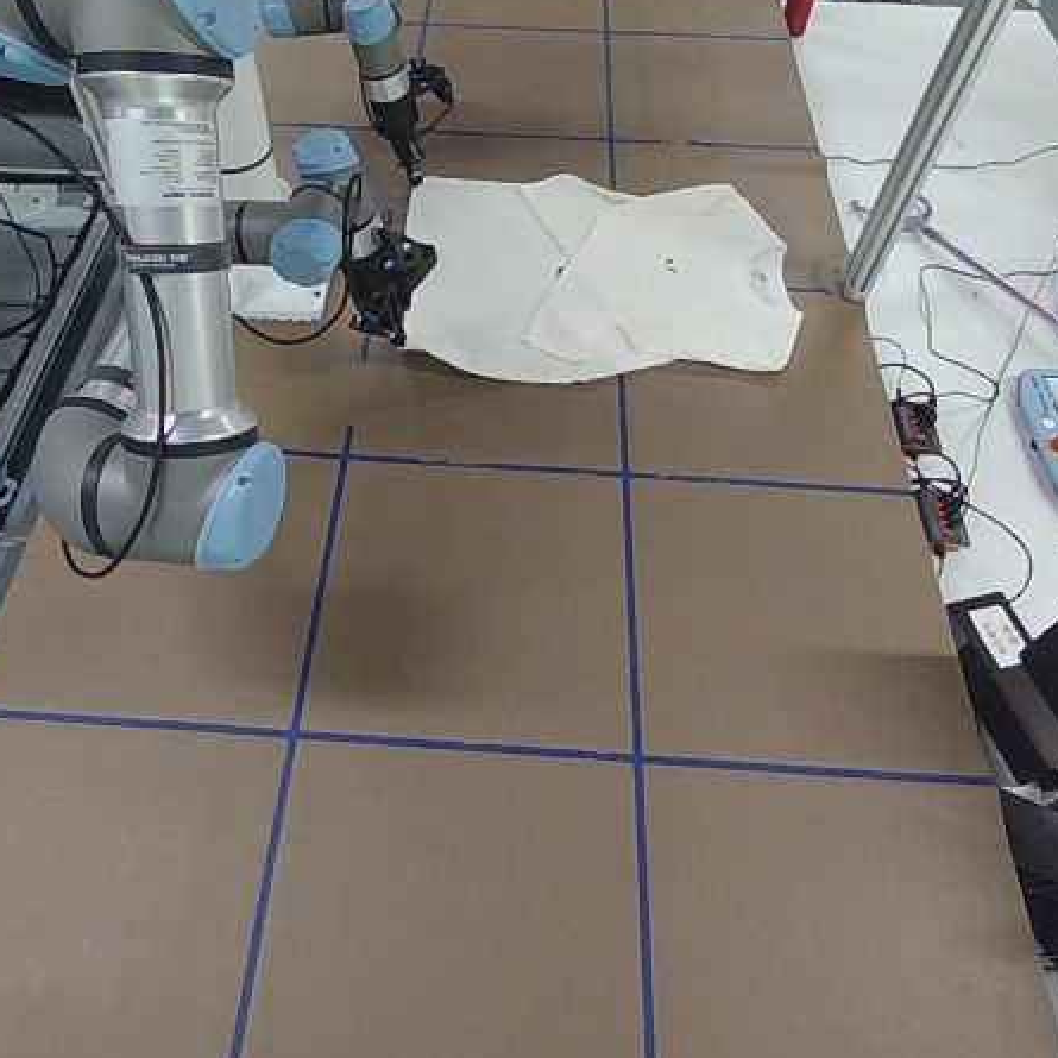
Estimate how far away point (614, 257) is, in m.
1.49
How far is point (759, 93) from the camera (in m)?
1.79
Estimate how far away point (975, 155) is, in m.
1.85
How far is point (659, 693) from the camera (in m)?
1.05
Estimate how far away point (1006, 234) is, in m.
1.70
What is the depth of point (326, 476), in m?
1.23
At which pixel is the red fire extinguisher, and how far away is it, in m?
(802, 1), 2.067 m
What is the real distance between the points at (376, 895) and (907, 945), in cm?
54.6
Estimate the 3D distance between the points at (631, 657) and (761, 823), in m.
0.23
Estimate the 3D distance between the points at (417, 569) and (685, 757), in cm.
40.0
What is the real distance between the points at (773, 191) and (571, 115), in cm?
42.7
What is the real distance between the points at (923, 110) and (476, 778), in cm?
104.7
